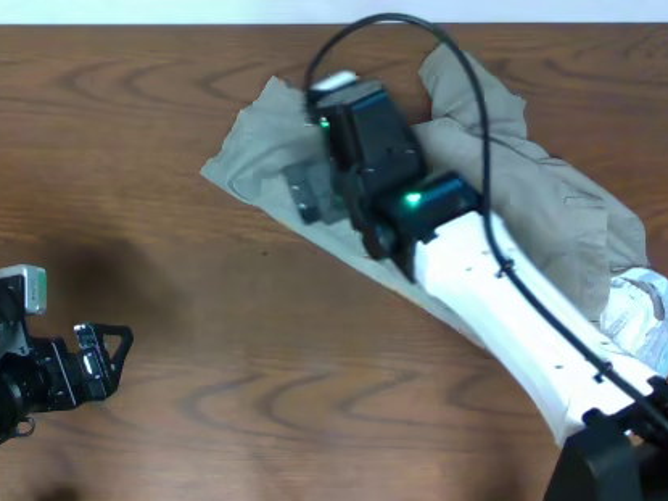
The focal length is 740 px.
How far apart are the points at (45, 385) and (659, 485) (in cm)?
46.1
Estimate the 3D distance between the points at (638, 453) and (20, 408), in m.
0.459
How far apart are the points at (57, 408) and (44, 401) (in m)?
0.013
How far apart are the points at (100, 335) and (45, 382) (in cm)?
6.1
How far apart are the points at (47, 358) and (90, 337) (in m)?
0.040
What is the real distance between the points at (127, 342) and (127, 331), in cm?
1.1
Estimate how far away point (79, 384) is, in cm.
63.7
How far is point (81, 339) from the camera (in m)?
0.634
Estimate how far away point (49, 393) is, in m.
0.636
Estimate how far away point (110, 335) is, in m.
0.660
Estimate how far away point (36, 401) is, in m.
0.625
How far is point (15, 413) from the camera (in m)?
0.604
